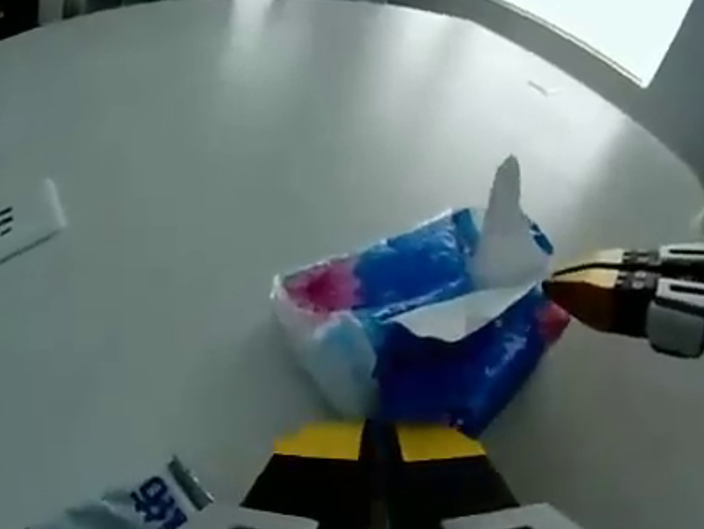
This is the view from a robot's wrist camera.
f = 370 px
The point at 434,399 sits one hundred eighteen millimetres from the camera.
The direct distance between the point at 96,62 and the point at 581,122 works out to seven hundred thirty-five millimetres.
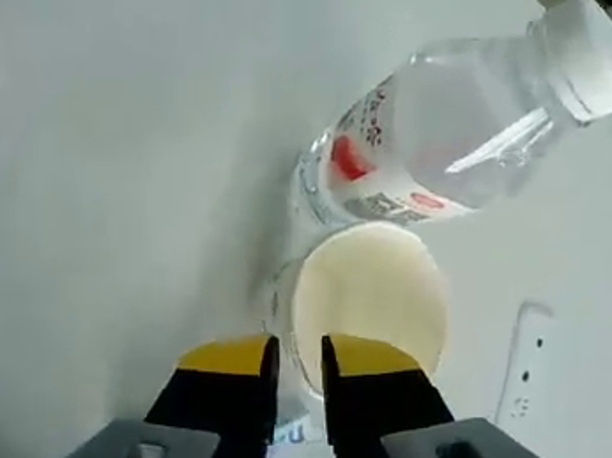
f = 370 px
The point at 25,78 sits one hundred sixty-seven millimetres from the camera.
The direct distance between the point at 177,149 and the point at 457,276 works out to two hundred fourteen millimetres.
